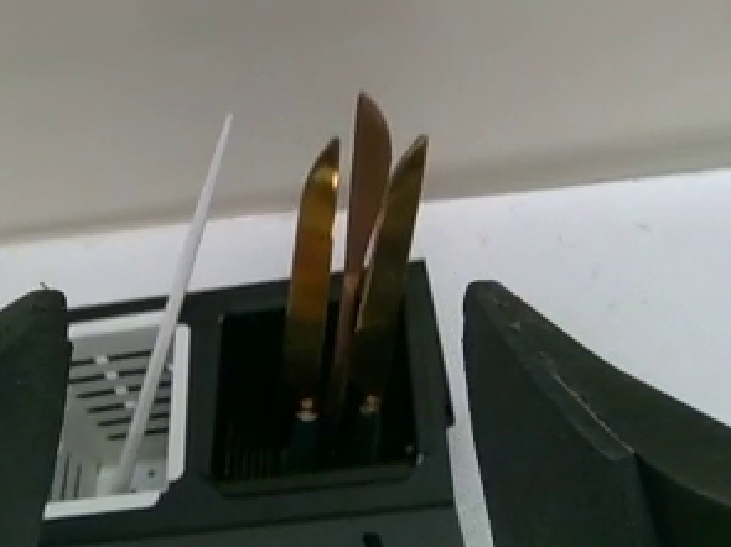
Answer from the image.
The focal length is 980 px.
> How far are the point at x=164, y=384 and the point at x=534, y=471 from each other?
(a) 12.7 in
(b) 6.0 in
a
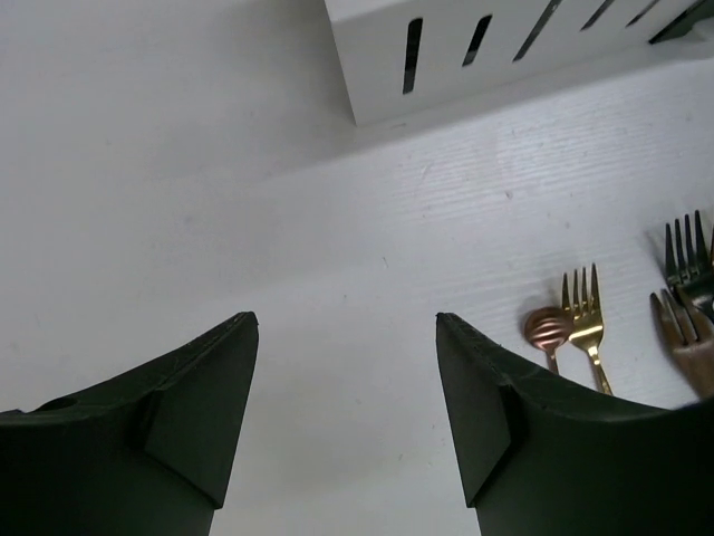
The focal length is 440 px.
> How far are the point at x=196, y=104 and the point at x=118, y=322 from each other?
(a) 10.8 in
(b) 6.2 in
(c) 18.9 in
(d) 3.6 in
b
